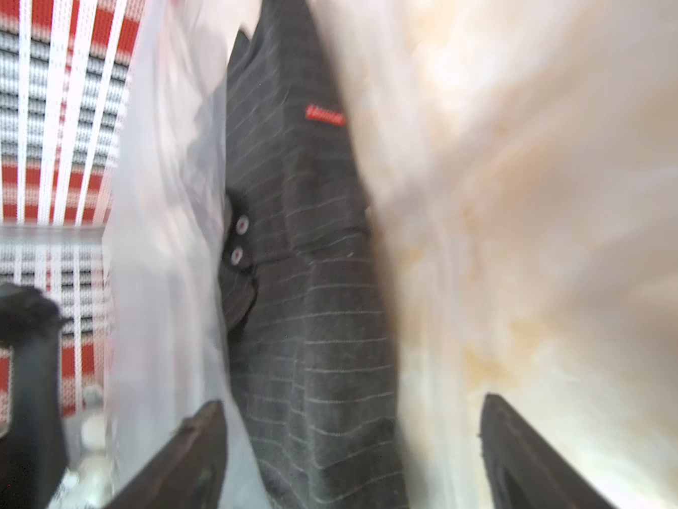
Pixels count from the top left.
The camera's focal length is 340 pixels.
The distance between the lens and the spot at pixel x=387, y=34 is 6.9 inches.
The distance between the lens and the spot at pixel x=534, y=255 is 5.0 inches.
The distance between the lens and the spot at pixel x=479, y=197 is 5.6 inches.
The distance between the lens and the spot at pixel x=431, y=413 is 6.3 inches.
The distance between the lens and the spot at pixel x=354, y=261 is 6.7 inches.
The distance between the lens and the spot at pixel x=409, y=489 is 6.7 inches.
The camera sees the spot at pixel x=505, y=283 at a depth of 5.3 inches.
